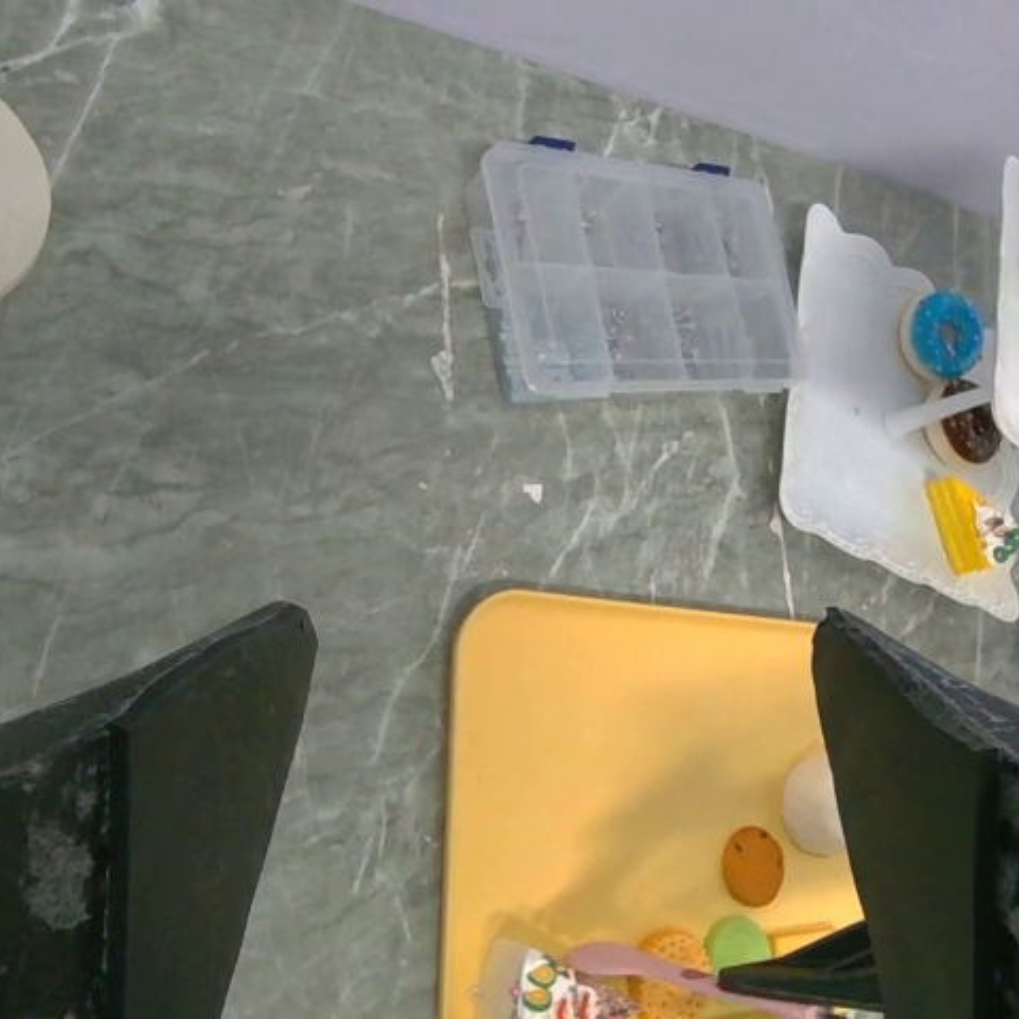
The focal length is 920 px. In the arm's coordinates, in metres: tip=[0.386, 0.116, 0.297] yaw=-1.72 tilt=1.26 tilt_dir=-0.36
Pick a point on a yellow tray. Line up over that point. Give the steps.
Yellow tray: at (637, 722)
Going straight down, the gripper lands at: (215, 732)
Gap right in the picture ≈ 0.214 m
Gap up in the picture ≈ 0.016 m
Picture right, in the arm's axes = (cos(yaw), sin(yaw)) = (cos(-1.72), sin(-1.72)) = (-0.149, -0.989)
Picture up, in the arm's axes = (-sin(yaw), cos(yaw)) = (0.989, -0.149)
Move = gap right × picture right + gap up × picture up = 0.214 × (-0.149, -0.989) + 0.016 × (0.989, -0.149) = (-0.016, -0.214) m
New position = tip + move = (0.386, 0.116) + (-0.016, -0.214) = (0.370, -0.098) m
Length of the move = √((-0.016)² + (-0.214)²) = 0.215 m
Lined up before the move (within 0.02 m)? 0.215 ≥ 0.02, so no
